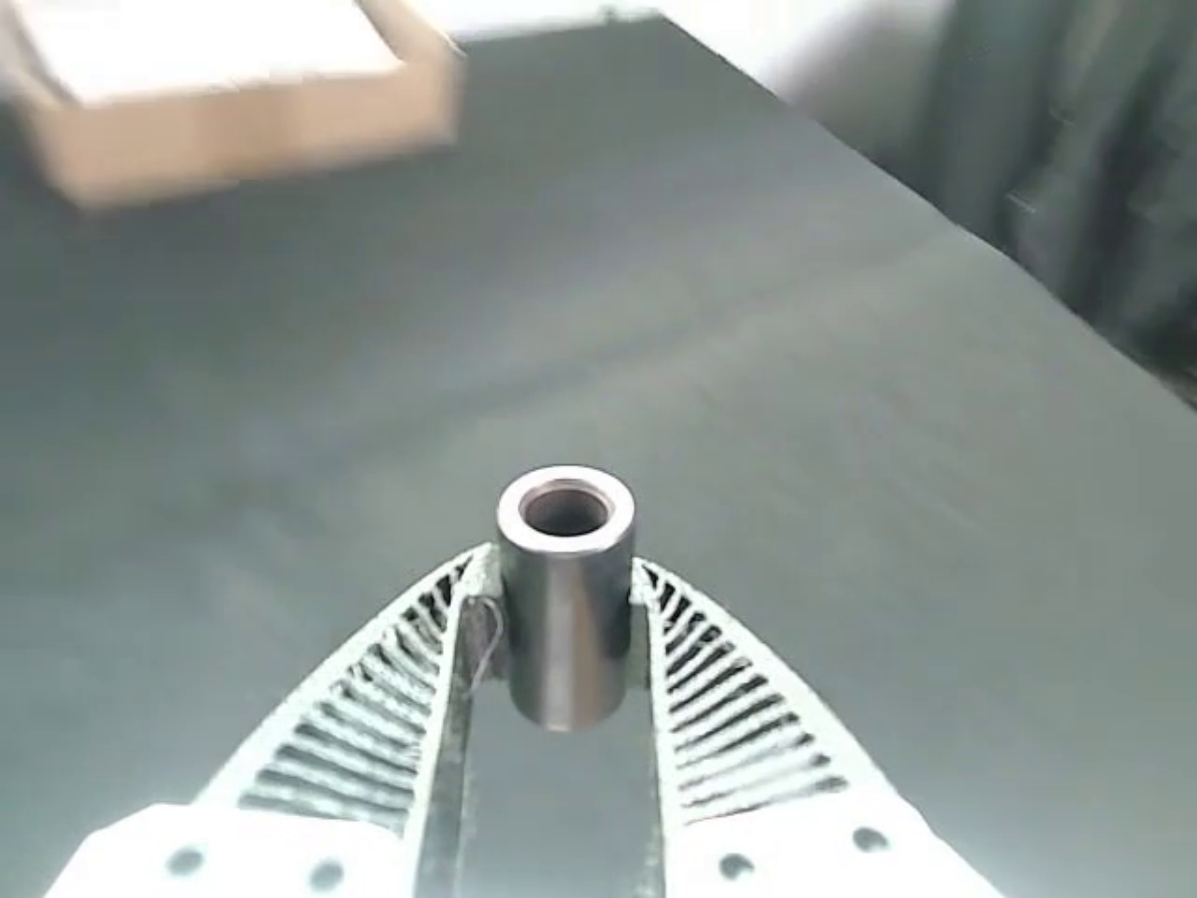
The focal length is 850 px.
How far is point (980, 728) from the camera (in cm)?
28.4
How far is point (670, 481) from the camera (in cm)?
33.4
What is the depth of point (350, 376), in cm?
34.7
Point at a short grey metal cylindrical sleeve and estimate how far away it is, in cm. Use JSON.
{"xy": [563, 620], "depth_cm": 11.7}
